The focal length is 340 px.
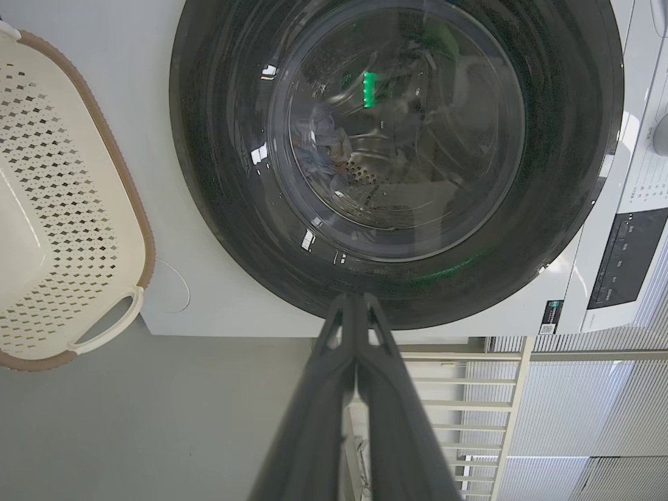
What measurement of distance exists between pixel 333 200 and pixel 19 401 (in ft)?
1.46

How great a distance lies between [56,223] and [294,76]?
1.155 feet

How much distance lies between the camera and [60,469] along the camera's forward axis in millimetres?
463

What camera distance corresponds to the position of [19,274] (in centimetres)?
42.5

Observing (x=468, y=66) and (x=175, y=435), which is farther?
(x=175, y=435)

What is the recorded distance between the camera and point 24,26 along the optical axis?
1.257 ft

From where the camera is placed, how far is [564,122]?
0.31 m

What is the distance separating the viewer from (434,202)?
42.0 cm

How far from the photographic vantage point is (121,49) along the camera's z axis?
0.38m

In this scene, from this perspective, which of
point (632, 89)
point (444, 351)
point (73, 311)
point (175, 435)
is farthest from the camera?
point (444, 351)

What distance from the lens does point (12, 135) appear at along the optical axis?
394mm

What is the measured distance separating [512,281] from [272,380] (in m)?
1.00

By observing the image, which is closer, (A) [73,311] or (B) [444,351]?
(A) [73,311]

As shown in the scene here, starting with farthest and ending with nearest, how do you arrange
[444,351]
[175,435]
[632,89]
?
1. [444,351]
2. [175,435]
3. [632,89]

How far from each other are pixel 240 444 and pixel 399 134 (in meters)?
0.94

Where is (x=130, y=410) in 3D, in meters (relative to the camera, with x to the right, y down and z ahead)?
(-0.336, 0.266, 0.587)

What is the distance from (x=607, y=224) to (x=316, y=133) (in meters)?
0.36

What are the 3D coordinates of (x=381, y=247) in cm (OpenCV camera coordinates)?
(6.4, -0.3, 45.1)

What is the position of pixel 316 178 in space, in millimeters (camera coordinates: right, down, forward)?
(-22, -91, 436)

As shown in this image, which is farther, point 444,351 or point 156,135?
point 444,351

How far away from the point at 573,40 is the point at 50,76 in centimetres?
50.8

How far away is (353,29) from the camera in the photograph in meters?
0.34

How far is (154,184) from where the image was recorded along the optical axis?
1.496ft
